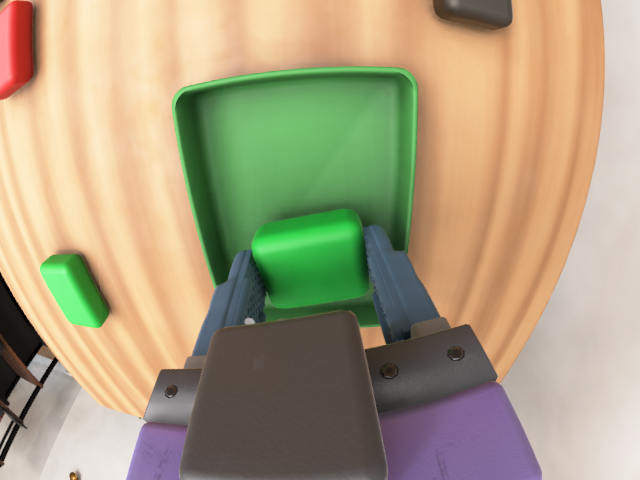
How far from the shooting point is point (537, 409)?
1.909 feet

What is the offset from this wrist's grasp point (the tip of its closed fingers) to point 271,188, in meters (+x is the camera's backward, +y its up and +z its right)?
(-0.006, 0.041, -0.024)

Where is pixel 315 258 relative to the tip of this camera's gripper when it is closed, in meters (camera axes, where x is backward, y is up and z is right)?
(0.015, 0.001, 0.002)

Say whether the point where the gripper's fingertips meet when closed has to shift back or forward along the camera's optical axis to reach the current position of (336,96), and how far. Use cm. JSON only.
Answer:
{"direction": "back", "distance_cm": 2.0}

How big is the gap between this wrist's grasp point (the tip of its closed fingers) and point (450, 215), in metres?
0.098

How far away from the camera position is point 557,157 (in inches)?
5.95

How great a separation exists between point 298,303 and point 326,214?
5.3 cm

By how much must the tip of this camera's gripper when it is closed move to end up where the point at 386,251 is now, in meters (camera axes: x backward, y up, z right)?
(0.034, 0.005, 0.034)

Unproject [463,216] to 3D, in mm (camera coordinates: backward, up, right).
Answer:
(-176, 16, 98)

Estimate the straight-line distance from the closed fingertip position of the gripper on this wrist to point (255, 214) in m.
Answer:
0.047

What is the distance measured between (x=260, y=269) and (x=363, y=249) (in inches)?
2.18

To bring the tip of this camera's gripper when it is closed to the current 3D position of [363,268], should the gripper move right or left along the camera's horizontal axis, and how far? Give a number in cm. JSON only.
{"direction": "right", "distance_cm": 2.7}

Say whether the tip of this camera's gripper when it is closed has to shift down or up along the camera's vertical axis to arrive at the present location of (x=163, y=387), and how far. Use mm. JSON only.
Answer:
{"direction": "down", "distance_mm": 33}

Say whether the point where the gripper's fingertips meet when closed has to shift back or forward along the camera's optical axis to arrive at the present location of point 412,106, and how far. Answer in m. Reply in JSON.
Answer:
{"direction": "back", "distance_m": 0.039}

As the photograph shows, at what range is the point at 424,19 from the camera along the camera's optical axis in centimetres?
11.6

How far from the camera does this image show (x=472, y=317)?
0.739 feet

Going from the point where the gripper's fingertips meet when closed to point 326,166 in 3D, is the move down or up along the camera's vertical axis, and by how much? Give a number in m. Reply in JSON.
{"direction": "up", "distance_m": 0.053}

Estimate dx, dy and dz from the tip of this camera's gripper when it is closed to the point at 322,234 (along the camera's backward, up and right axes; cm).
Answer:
(2.0, 1.3, 0.6)

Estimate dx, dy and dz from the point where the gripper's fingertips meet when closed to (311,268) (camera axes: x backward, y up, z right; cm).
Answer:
(1.2, -0.4, 0.0)

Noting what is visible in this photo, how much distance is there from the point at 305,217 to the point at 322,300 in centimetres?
4.7
